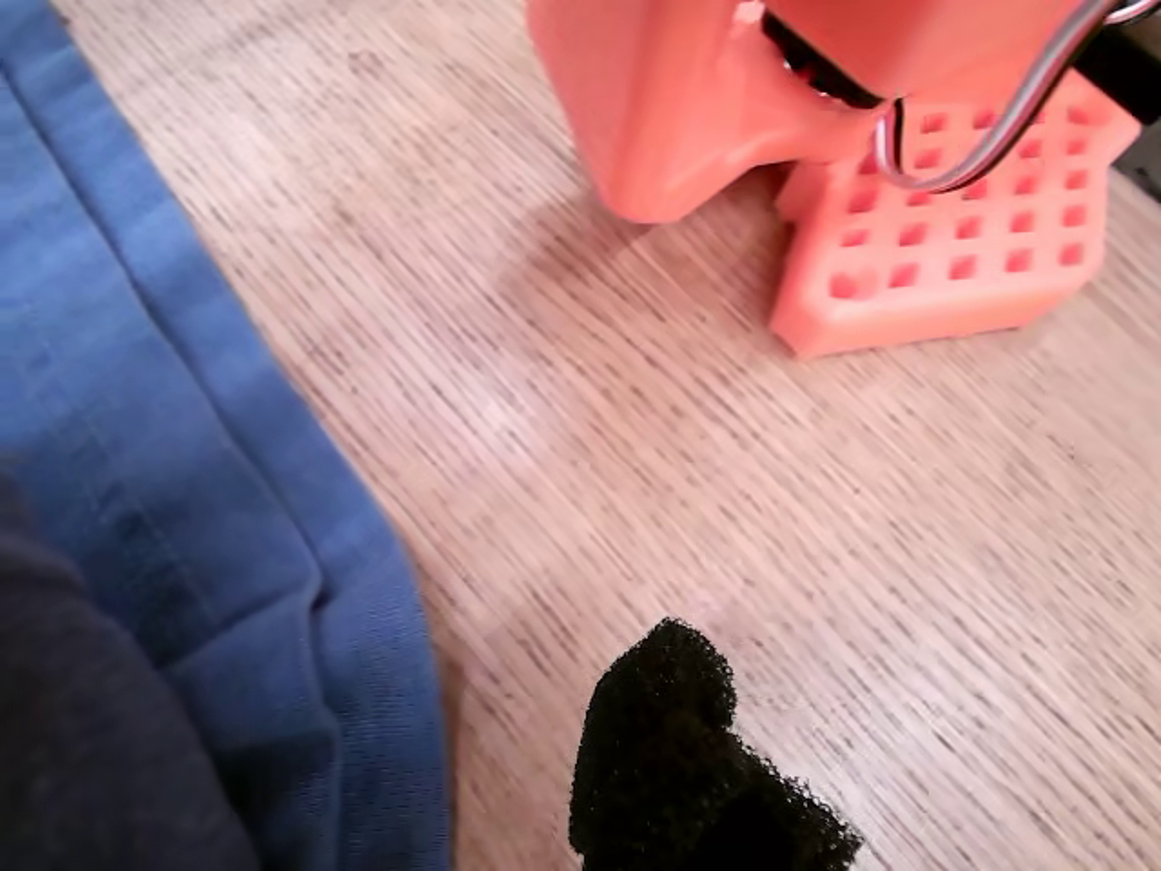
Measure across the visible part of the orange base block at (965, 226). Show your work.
Physical size ≈ 7.5 cm
Opposite edges: (779, 290), (1107, 179)
Size in pixels = √((1107 − 779)² + (290 − 179)²) = 346 px
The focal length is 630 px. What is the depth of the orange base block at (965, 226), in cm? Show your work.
Depth = focal length × physical size / size in pixels = 630 × 7.5 / 346 = 13.7 cm
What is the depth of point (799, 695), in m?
0.12
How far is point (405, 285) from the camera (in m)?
0.14
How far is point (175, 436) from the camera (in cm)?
12.7
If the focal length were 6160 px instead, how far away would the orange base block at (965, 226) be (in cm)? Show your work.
Depth = focal length × physical size / size in pixels = 6160 × 7.5 / 346 = 133.5 cm
